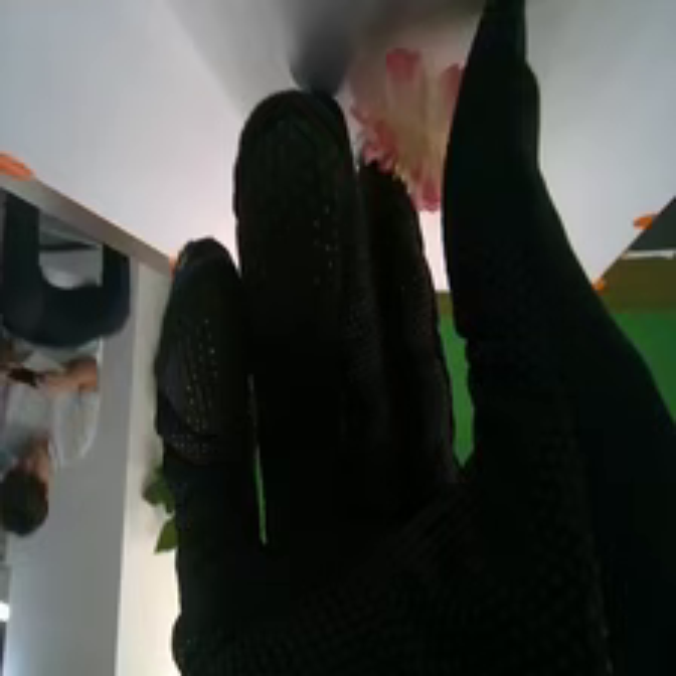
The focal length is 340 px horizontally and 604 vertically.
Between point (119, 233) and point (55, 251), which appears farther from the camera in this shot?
point (55, 251)

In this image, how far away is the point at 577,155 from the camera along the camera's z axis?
0.460 feet

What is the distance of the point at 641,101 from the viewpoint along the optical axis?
11.7cm

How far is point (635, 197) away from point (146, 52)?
0.210 metres

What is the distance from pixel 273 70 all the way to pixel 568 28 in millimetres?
90

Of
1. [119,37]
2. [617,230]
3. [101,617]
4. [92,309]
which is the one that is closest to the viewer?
[119,37]

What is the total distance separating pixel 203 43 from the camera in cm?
10.7

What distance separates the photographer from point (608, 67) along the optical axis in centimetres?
10.7

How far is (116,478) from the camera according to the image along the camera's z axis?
233.5 cm

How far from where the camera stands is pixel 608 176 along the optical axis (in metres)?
0.149

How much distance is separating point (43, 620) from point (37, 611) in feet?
0.198

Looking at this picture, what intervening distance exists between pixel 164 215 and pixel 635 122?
223mm

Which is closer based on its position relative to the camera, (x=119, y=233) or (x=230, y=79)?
(x=230, y=79)

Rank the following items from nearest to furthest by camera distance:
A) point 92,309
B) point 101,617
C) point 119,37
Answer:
1. point 119,37
2. point 92,309
3. point 101,617

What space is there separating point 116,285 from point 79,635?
1471 mm

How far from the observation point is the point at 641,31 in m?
0.097

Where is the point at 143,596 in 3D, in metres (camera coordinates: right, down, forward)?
(-1.427, 1.055, 2.436)

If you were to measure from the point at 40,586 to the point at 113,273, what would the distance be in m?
1.545

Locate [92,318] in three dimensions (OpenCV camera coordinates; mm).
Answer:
(-1253, -49, 1699)

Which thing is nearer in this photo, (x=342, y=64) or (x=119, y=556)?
(x=342, y=64)

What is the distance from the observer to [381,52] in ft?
0.351

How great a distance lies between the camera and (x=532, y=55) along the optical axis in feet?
0.344

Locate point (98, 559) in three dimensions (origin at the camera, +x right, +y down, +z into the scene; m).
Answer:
(-1.652, 0.855, 2.293)
